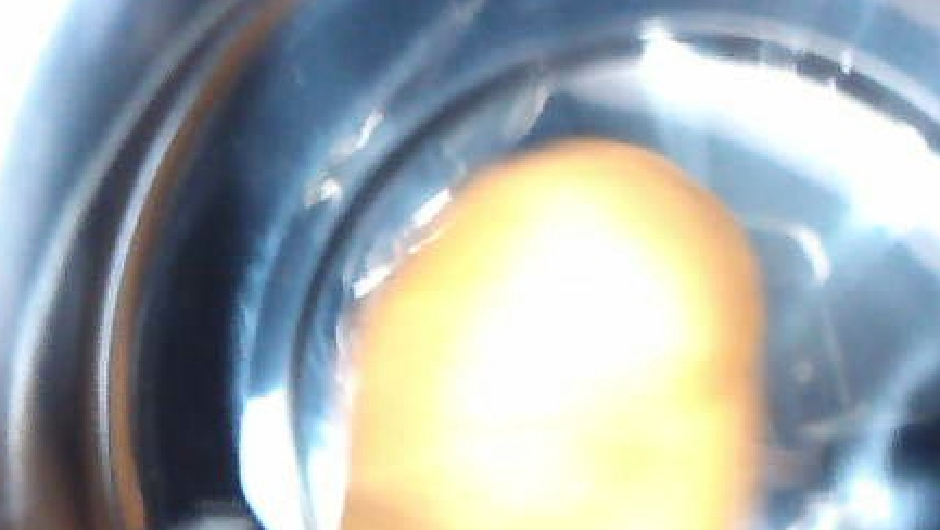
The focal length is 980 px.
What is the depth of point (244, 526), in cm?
11.8
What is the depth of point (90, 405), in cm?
14.5
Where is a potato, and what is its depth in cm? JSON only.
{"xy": [539, 474], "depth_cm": 11.4}
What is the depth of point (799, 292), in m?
0.170
